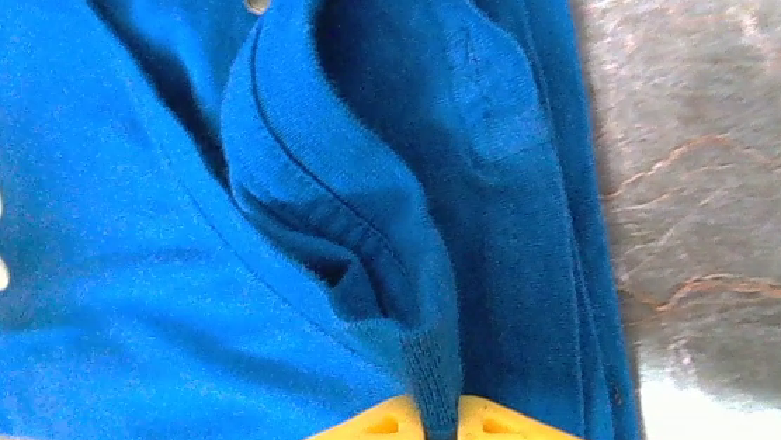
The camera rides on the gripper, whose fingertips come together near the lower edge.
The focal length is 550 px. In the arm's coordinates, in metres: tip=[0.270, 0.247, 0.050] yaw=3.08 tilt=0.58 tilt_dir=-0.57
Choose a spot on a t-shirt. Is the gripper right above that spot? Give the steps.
T-shirt: at (410, 194)
Spot straight below the gripper: (506, 367)
Offset right in the image ≈ -0.019 m
Offset up in the image ≈ 0.035 m
Image right, in the arm's axes = (cos(yaw), sin(yaw)) = (cos(3.08), sin(3.08)) = (-0.998, 0.062)
Image up, in the arm's axes = (-sin(yaw), cos(yaw)) = (-0.062, -0.998)
Move = offset right * image right + offset up * image up = -0.019 * (-0.998, 0.062) + 0.035 * (-0.062, -0.998) = (0.017, -0.036) m
Target = tip + move = (0.270, 0.247) + (0.017, -0.036) = (0.287, 0.211) m
Length of the move = sqrt(0.017^2 + (-0.036)^2) = 0.040 m
Lined up (within 0.02 m)? 0.040 >= 0.02, so no
